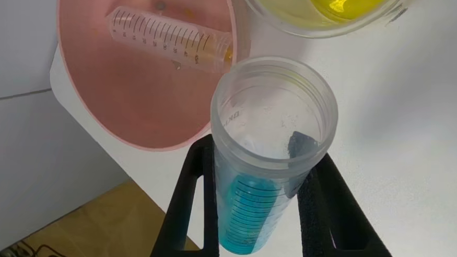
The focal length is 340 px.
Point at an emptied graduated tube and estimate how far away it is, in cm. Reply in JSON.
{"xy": [194, 45], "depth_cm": 23.2}
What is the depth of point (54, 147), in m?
0.511
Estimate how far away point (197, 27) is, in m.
0.237
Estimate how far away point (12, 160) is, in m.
0.457
